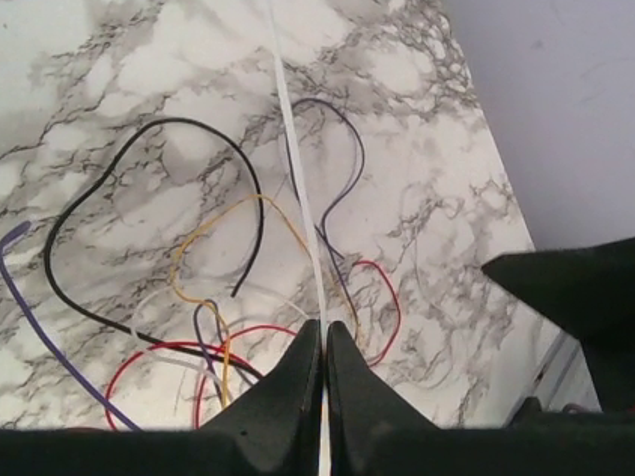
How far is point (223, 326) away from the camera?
0.345 metres

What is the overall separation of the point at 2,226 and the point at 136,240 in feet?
0.219

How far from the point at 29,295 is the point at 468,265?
403mm

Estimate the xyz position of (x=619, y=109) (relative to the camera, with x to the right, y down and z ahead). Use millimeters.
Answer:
(340, -145, 656)

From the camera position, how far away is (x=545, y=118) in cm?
70.5

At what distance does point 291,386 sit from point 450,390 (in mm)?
429

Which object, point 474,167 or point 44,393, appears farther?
point 474,167

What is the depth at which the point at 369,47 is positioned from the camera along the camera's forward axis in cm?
52.3

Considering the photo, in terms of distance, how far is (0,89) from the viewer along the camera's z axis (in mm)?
283

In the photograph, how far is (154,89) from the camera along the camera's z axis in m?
0.348

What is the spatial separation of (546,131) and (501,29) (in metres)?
0.133

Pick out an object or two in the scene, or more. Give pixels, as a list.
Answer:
- thin white tie [288,118]

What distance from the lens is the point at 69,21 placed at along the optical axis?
0.318 m

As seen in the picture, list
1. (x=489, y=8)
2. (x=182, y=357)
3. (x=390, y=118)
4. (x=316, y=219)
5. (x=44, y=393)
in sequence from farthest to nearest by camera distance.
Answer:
(x=489, y=8) → (x=390, y=118) → (x=316, y=219) → (x=182, y=357) → (x=44, y=393)

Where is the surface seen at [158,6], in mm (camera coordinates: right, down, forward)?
(-96, -140, 364)

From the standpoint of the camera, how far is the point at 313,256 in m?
0.384

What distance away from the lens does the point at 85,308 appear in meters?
0.289

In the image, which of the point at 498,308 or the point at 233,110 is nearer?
the point at 233,110
